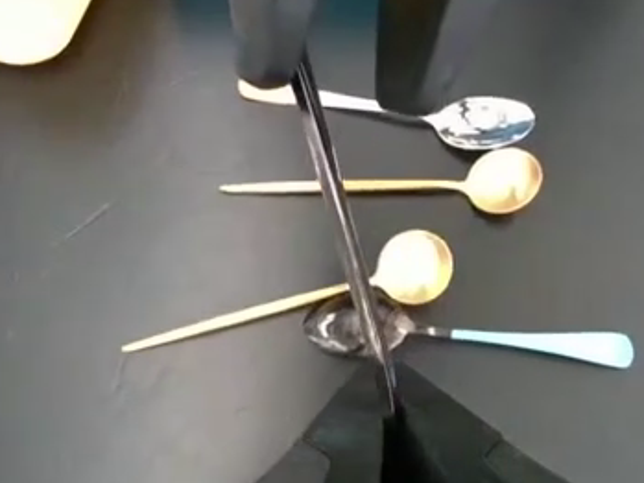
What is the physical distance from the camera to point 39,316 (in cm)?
31.5

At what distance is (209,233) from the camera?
0.331m

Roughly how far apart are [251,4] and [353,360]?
24.7 cm

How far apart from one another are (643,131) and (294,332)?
0.772 feet

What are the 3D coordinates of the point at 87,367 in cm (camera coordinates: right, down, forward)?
(-12.1, 6.6, 30.5)

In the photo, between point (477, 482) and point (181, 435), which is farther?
point (181, 435)

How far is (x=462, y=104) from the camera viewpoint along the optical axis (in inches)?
13.67

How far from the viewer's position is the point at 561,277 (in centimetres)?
32.0

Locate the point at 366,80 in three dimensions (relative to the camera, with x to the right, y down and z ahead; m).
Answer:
(0.027, -0.096, 0.367)

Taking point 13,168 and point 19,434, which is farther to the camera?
point 13,168

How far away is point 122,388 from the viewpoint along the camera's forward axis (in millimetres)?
301

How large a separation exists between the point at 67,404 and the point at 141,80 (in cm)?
19.5

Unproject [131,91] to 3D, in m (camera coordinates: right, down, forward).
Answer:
(-0.114, -0.090, 0.365)

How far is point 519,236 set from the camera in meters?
0.329

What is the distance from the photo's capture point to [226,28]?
382 mm

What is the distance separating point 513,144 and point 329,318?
0.490 ft

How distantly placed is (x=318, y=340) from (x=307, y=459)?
0.796ft

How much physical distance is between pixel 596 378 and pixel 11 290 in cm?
31.2

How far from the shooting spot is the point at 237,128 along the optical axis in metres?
0.356

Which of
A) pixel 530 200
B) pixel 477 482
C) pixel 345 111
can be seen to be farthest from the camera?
pixel 345 111

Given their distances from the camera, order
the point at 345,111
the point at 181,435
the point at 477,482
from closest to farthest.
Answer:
the point at 477,482 → the point at 181,435 → the point at 345,111

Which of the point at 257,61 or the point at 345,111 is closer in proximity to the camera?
the point at 257,61

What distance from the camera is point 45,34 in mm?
350
